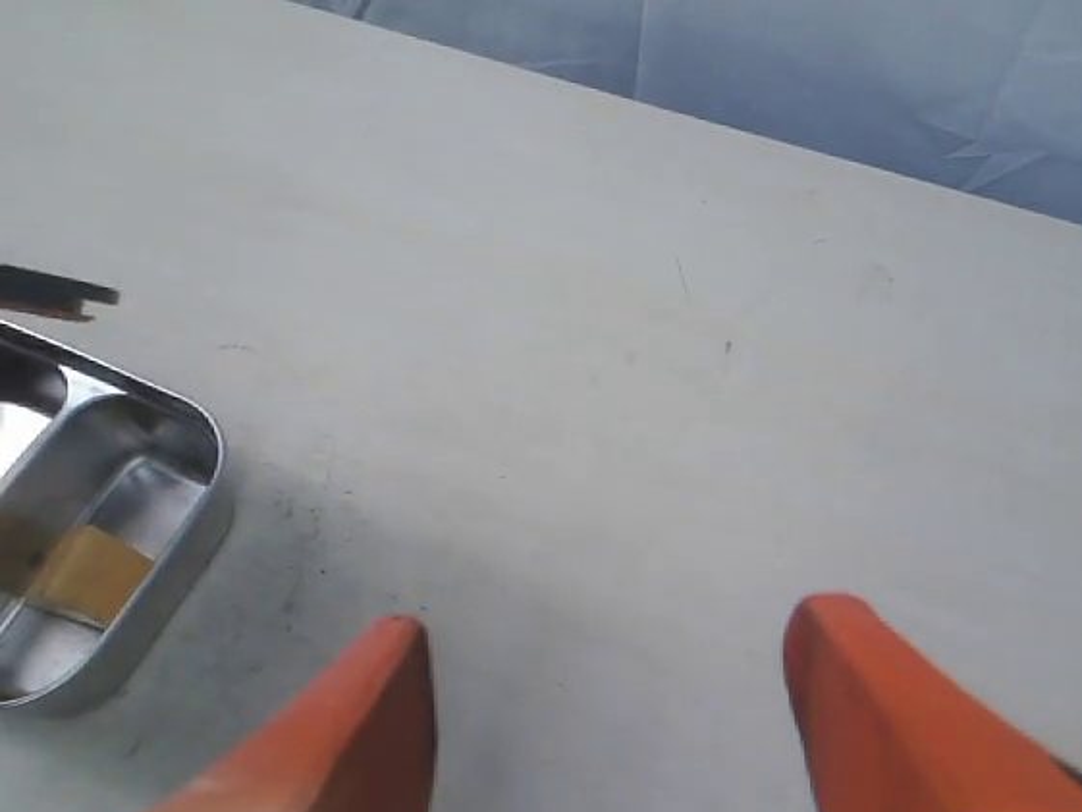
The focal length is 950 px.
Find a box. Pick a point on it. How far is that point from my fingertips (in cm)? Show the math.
Where the fingertips would meet: pixel (626, 690), depth ≈ 12.0 cm
Box: pixel (184, 531), depth ≈ 40.1 cm
Forward = object depth - fingertip depth = 40.1 - 12.0 = 28.1 cm
Right of the fingertips ≈ -18.1 cm
Down from the fingertips ≈ 1.2 cm
Straight-line distance = √(forward² + right² + down²) = √(28.1² + (-18.1)² + 1.2²) = 33.4 cm
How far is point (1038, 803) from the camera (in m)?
0.073
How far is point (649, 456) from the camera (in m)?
0.511
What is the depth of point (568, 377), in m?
0.533
